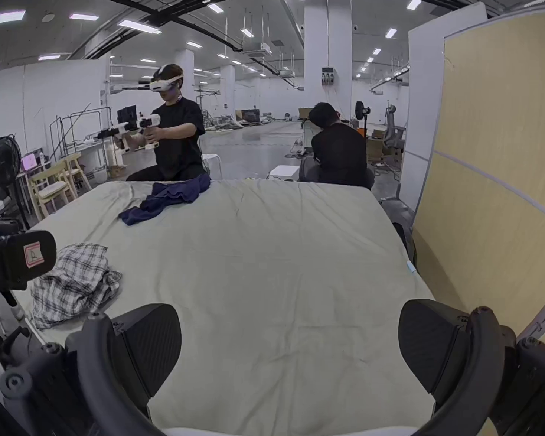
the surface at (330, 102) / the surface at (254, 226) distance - 400.6 centimeters
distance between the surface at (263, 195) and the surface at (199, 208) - 31.2 centimeters
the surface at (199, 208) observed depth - 93.1 centimeters
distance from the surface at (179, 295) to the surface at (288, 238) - 38.6 centimeters
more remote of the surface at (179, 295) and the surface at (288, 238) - The surface at (288, 238)
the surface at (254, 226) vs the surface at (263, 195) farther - The surface at (263, 195)
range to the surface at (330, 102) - 375.6 centimeters
